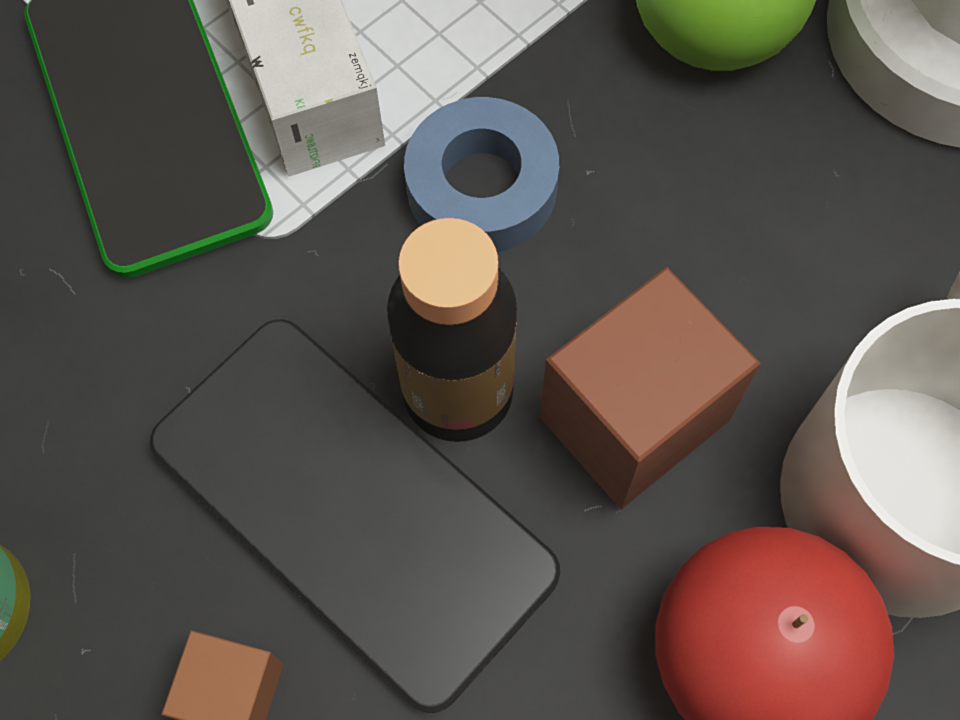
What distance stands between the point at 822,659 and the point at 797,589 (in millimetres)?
22

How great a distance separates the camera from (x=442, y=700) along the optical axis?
0.424m

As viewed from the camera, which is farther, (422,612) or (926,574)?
(422,612)

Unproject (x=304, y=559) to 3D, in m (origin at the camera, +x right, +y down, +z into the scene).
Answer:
(-0.063, 0.072, 0.443)

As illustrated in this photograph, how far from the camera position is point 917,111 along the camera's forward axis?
499 mm

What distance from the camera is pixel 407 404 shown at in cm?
46.0

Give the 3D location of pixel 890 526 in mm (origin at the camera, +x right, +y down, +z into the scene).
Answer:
(124, 50, 373)

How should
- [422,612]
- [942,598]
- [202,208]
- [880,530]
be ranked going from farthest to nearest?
[202,208] > [422,612] > [942,598] > [880,530]

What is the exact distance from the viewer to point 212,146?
50.5 cm

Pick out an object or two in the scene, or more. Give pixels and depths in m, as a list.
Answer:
- bottle (453, 331): 0.385 m
- block (644, 386): 0.410 m

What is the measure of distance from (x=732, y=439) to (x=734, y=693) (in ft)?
0.391

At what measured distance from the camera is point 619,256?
496mm

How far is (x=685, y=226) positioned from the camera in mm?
501

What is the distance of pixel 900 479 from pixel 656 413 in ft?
0.370

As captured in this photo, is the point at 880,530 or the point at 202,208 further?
the point at 202,208

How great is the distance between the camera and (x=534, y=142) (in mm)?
494

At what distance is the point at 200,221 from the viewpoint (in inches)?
19.38

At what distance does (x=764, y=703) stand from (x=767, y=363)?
0.151 meters
